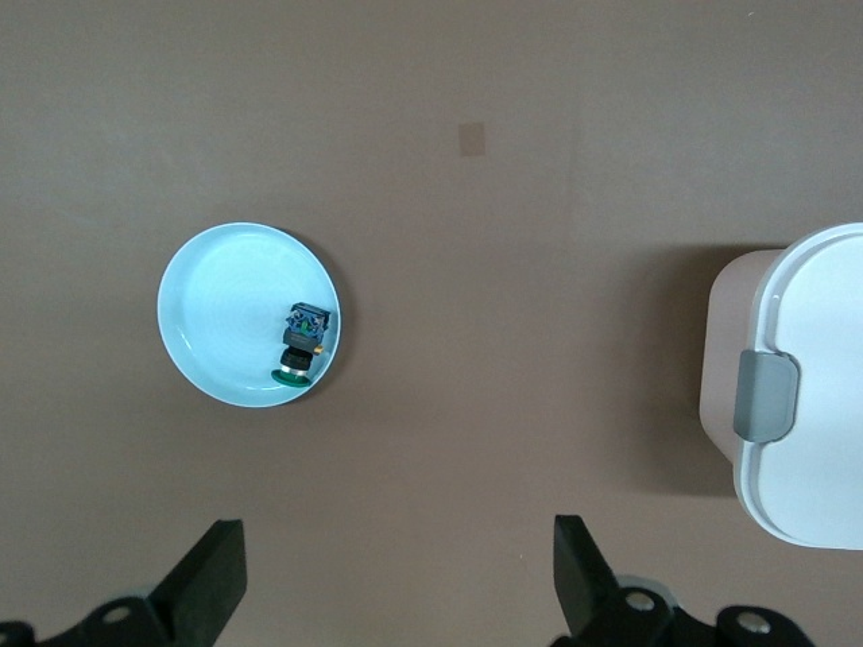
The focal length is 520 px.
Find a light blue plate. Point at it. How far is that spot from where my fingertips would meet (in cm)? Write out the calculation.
Where the fingertips would meet: at (403, 526), depth ≈ 16.4 cm
Light blue plate: at (232, 283), depth ≈ 52.4 cm
Forward = object depth - fingertip depth = 52.4 - 16.4 = 36.0 cm
Right of the fingertips ≈ -19.4 cm
Down from the fingertips ≈ -10.8 cm
Distance = √(forward² + right² + down²) = √(36.0² + (-19.4)² + (-10.8)²) = 42.3 cm
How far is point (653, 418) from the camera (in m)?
0.521
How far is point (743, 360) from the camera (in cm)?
36.5
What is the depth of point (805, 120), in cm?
46.3
